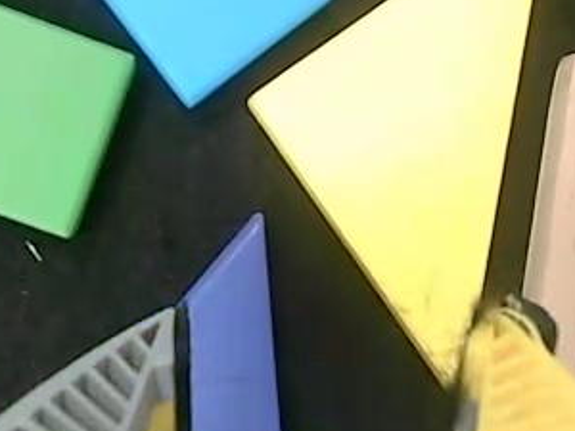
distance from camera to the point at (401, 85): 16.2 cm
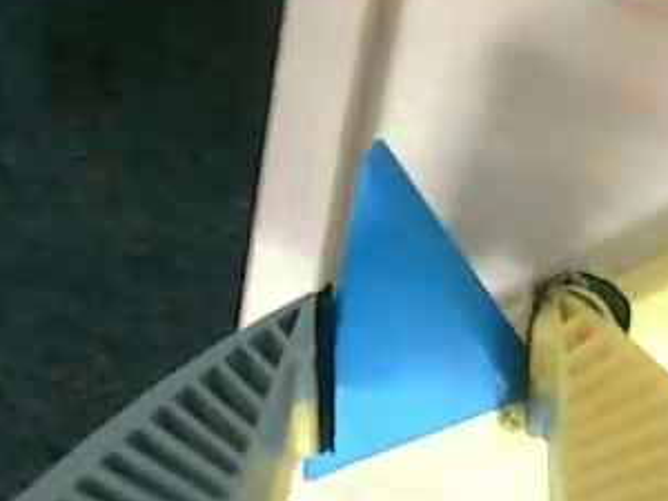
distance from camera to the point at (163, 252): 14.5 cm
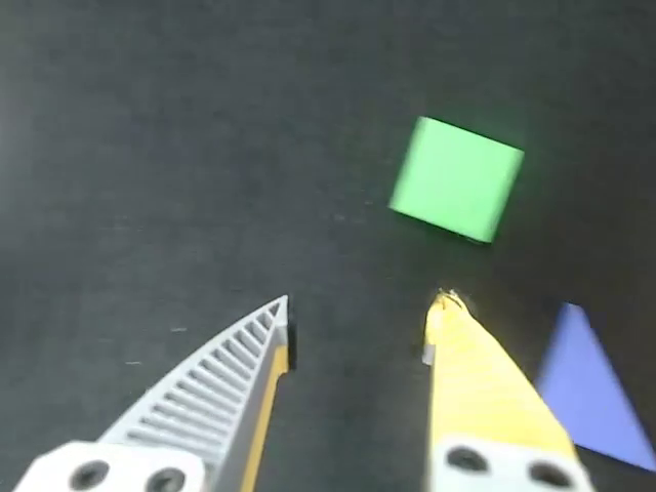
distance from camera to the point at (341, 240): 17.7 cm
